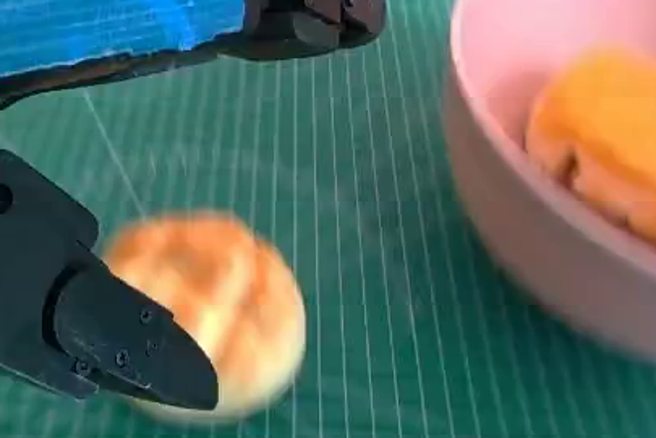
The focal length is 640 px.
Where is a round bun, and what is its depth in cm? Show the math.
Location: (216, 309)
Edge pixels: (191, 213), (229, 418)
Span in the image = √((229 - 191)² + (418 - 213)²) = 208 px
Physical span ≈ 7.0 cm
Depth = focal length × physical span / span in the image = 640 × 7.0 / 208 = 21.5 cm
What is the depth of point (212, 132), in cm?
31.8
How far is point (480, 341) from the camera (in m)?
0.252
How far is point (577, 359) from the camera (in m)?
0.249
